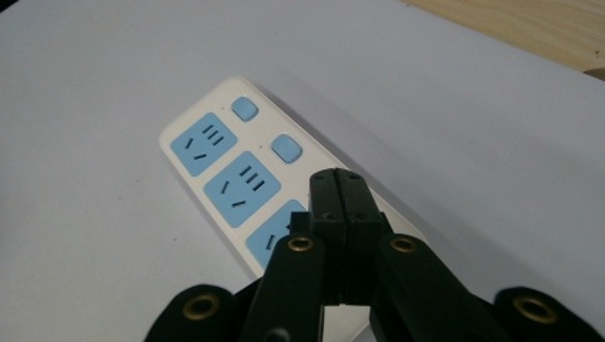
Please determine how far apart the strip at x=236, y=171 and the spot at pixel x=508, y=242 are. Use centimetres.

I get 15 cm.

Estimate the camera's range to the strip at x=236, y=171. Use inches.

Approximately 7 in.

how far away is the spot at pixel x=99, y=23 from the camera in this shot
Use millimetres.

Estimated at 325 mm.

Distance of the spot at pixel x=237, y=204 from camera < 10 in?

yes

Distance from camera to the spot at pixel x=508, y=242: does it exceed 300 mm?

no

